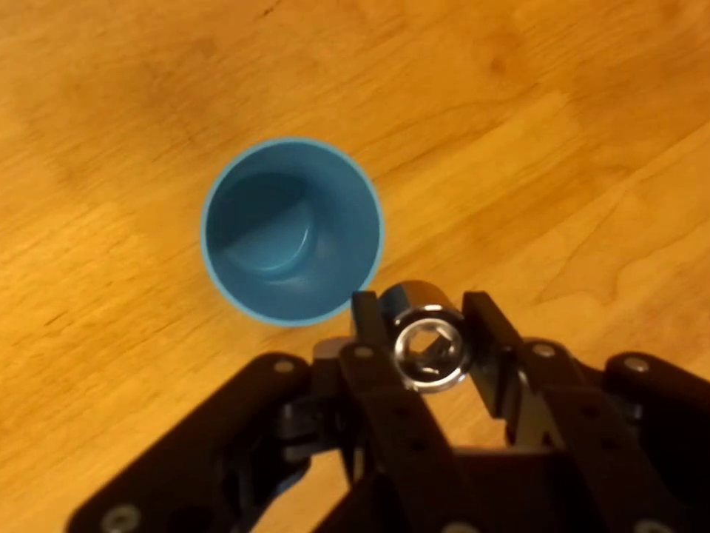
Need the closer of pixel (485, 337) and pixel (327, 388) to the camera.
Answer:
Pixel (327, 388).
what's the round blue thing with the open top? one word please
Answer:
cup
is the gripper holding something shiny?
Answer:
yes, it's holding a shiny metallic object.
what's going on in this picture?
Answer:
a black robot gripper is holding a shiny metal ring-shaped object over a wooden surface, next to an empty blue cup.
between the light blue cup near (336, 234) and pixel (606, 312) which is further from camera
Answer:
Pixel (606, 312).
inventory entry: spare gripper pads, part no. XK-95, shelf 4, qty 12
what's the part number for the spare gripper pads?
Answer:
it's XK-95
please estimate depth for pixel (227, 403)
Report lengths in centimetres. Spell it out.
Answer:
Ten centimetres.
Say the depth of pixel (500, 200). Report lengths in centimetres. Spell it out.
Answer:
Thirty-four centimetres.
